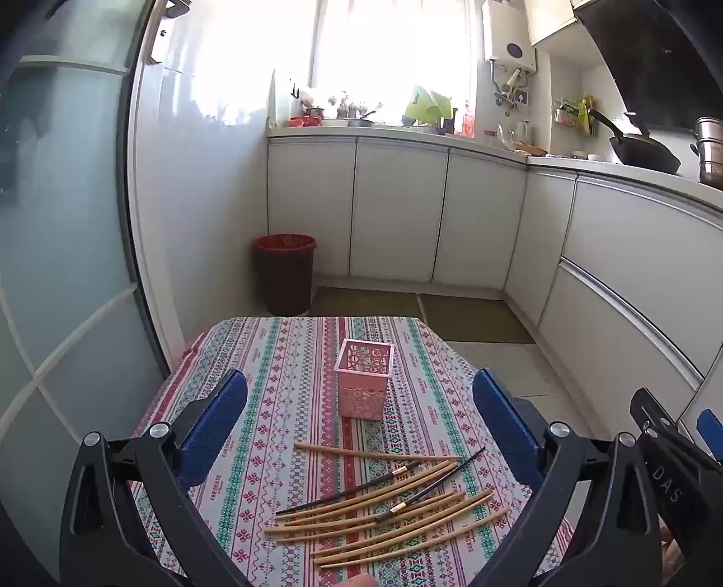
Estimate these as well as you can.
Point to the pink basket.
(364, 384)
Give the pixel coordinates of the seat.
No seat in view
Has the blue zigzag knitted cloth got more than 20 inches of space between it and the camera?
Not in frame
